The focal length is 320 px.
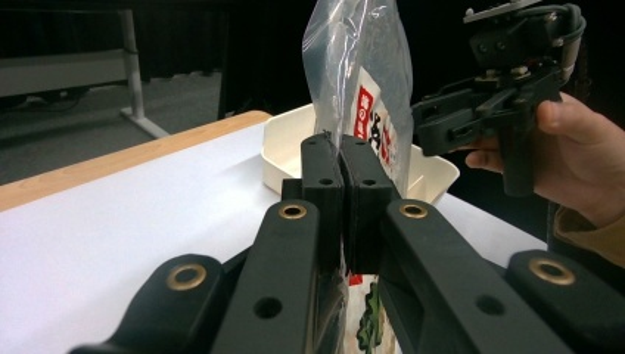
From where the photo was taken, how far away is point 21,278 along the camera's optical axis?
10.95 inches

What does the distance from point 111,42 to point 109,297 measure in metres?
1.78

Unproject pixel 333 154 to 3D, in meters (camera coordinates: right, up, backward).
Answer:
(0.007, 0.007, -0.103)

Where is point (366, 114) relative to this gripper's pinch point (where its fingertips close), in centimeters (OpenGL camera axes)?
(1.5, 1.9, -1.2)

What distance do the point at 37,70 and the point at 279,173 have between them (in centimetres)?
157.5

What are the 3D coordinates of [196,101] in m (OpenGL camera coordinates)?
(-0.800, 0.527, -2.207)

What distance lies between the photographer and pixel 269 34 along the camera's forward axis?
1.31 meters

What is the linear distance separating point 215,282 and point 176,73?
2624 millimetres

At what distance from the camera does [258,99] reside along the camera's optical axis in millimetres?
1498

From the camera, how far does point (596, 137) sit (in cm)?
23.6

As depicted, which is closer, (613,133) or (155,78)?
(613,133)

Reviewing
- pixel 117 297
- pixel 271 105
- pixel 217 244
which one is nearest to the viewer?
pixel 117 297

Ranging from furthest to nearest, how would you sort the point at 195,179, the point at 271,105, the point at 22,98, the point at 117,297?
the point at 22,98, the point at 271,105, the point at 195,179, the point at 117,297

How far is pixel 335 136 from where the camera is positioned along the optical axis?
0.361 feet

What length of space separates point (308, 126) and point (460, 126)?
1.001 feet

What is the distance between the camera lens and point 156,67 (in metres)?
2.22

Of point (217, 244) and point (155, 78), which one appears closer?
point (217, 244)

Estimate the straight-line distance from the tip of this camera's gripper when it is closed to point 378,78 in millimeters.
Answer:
43

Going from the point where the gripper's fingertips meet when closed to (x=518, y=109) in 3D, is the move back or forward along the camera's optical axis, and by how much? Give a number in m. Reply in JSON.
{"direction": "forward", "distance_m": 0.108}

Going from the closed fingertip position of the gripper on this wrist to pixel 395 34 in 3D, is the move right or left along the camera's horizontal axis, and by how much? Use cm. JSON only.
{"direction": "right", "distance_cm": 3.0}

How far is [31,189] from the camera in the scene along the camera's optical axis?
1.266 ft

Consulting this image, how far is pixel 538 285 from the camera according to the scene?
0.06 m

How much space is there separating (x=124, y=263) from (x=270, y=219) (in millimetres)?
303

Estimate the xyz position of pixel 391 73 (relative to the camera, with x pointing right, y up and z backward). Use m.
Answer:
(0.032, 0.042, -0.129)

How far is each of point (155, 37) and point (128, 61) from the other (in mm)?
605

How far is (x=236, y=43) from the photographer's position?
138.0 cm

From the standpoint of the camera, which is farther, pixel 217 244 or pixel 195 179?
pixel 195 179
